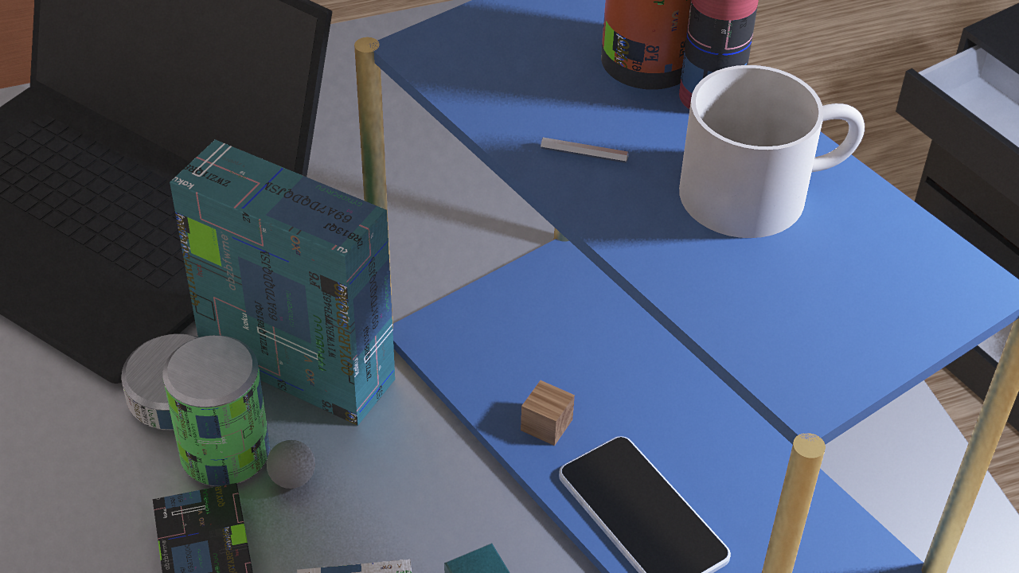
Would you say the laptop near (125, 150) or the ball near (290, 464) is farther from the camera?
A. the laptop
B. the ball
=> A. the laptop
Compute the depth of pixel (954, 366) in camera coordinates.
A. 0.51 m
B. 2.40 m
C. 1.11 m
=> B. 2.40 m
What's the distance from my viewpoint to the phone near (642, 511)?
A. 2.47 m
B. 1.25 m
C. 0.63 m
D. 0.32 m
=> B. 1.25 m
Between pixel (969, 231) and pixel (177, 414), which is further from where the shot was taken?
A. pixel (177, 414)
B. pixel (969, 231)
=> B. pixel (969, 231)
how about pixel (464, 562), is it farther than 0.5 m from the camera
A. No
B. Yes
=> B. Yes
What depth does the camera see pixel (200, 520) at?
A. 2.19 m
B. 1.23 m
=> B. 1.23 m
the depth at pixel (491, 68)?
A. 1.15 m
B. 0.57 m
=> A. 1.15 m
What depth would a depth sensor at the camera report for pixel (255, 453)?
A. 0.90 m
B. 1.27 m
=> B. 1.27 m
